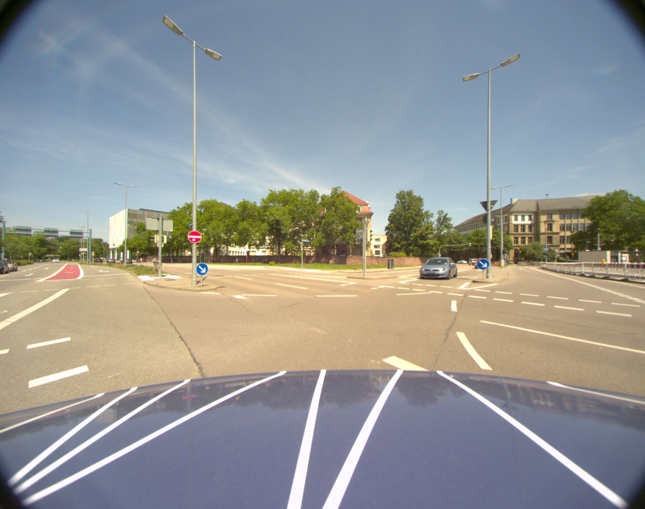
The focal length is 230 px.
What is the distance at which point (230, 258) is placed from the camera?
63.0 m

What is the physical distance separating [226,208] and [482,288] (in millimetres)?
56898

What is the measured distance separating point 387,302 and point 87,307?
34.0ft

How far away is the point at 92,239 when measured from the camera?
1927 inches

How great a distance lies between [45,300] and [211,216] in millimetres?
62273

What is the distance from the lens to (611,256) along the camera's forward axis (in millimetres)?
31734

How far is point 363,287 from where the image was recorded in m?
11.1

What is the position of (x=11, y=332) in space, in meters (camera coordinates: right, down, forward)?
(-7.39, 1.78, 5.36)

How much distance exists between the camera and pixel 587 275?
19150mm

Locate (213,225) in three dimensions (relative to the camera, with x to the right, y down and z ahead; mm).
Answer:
(-27001, -7745, 55694)

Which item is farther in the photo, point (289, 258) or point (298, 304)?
point (289, 258)

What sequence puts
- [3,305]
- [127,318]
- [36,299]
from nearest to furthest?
1. [127,318]
2. [3,305]
3. [36,299]

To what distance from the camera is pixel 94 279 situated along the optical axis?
17536 millimetres

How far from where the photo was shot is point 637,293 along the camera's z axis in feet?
30.5

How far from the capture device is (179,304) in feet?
26.4

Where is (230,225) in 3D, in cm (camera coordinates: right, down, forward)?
(-2270, -765, 5529)

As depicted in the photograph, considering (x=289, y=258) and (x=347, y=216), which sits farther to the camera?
(x=289, y=258)

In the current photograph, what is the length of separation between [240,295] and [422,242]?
5877 cm

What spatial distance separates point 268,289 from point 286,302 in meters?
3.32

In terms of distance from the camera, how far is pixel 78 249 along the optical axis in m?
73.1

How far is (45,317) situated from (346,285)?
1079 cm

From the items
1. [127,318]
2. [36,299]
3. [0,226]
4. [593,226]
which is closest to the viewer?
[127,318]

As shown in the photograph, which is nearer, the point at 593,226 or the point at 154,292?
the point at 154,292
